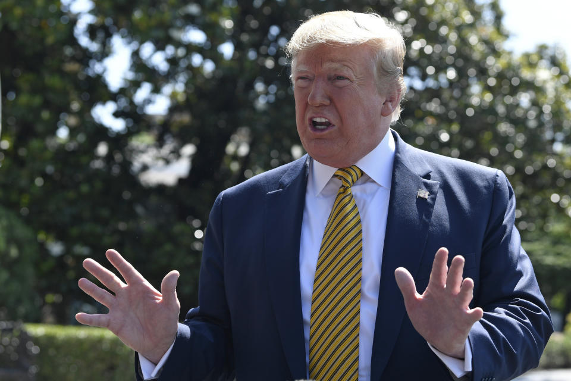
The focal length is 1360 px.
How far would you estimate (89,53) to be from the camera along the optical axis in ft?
62.2

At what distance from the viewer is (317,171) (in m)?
5.43

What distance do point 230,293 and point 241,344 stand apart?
20 cm

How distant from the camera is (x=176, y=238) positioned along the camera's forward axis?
18500 millimetres

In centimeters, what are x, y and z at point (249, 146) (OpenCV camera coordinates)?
(-50, -61, 1898)

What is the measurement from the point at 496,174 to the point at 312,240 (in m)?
0.74

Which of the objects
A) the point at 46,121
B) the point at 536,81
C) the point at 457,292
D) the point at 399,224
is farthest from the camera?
the point at 536,81

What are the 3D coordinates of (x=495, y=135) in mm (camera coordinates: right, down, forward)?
(3056, -800, 19703)

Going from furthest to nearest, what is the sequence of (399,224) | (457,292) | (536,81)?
(536,81)
(399,224)
(457,292)

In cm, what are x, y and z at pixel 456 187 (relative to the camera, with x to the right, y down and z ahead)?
(64, -1, 505)

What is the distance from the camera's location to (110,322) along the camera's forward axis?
4543 millimetres

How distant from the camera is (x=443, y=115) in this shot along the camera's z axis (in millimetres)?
20000

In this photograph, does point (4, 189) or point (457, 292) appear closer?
point (457, 292)

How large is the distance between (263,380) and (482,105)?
15.4 meters

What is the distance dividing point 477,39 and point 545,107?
1477 millimetres

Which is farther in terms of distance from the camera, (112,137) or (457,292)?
(112,137)

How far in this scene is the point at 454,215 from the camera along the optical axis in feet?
16.1

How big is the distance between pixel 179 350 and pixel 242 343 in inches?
15.0

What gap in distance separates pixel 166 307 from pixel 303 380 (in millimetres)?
1854

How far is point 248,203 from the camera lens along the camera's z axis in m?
5.52

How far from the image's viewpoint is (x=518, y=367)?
14.6 feet

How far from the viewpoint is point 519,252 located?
482 cm
